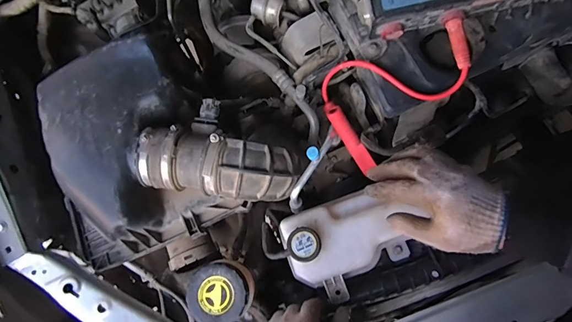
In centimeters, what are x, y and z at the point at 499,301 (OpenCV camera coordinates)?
(28.7, 18.8, 50.0)

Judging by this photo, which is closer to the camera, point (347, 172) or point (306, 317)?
point (306, 317)

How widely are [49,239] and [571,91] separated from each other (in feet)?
2.819

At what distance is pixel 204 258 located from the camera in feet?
2.178

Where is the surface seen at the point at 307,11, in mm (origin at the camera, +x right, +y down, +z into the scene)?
(37, -263, 656)

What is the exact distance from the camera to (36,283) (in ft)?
1.777

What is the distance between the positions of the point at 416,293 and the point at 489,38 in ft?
1.325

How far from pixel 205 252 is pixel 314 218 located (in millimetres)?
221

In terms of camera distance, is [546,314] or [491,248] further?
[546,314]

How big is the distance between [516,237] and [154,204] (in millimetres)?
537

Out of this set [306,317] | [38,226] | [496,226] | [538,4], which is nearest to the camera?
[496,226]

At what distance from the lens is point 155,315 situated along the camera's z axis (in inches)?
20.81

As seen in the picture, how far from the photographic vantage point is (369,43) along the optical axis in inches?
22.51

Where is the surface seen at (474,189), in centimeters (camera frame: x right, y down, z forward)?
(21.4, 3.2, 42.2)

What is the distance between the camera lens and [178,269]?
665mm

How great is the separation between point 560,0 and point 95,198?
704 mm

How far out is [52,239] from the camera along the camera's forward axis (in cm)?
62.9

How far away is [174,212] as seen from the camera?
23.19 inches

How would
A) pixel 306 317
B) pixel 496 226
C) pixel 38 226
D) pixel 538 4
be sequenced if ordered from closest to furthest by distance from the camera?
pixel 496 226, pixel 306 317, pixel 538 4, pixel 38 226

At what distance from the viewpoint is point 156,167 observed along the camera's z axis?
20.39 inches

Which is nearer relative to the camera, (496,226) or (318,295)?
(496,226)

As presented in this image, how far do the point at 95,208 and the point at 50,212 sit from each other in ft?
0.647

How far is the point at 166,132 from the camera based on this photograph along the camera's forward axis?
528 mm
